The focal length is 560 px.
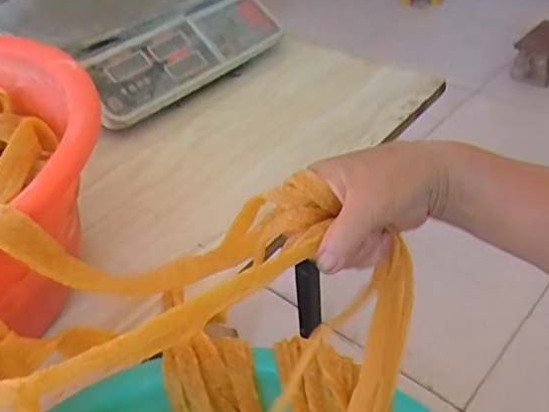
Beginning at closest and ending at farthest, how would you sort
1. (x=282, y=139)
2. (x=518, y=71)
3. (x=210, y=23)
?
(x=282, y=139) → (x=210, y=23) → (x=518, y=71)

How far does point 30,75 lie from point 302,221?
368 millimetres

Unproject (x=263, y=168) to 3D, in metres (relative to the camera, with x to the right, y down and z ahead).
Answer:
(-0.013, -0.046, 0.690)

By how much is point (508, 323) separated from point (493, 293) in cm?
11.6

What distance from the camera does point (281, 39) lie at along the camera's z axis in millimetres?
947

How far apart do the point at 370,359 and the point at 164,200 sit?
336 millimetres

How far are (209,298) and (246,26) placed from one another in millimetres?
682

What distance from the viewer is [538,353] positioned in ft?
3.92

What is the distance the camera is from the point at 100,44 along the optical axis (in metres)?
0.79

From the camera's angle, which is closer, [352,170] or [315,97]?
[352,170]

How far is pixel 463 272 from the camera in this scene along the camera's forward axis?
117.7cm

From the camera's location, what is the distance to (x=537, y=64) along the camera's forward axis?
2240 millimetres

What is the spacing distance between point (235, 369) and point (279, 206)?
0.489 ft

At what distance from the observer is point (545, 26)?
2218mm

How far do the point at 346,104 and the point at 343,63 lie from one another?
0.12 metres

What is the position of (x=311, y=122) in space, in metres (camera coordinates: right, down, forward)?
(0.049, -0.111, 0.745)

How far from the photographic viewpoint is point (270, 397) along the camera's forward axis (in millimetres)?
445

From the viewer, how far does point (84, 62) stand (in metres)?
0.77

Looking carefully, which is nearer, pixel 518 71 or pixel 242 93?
pixel 242 93

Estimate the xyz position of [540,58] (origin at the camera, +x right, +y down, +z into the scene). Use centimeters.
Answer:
(110.1, -61.3, 225.8)

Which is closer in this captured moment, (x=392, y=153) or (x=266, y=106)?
(x=392, y=153)

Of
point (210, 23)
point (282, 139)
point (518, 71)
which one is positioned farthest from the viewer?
point (518, 71)

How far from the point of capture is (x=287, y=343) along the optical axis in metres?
0.46
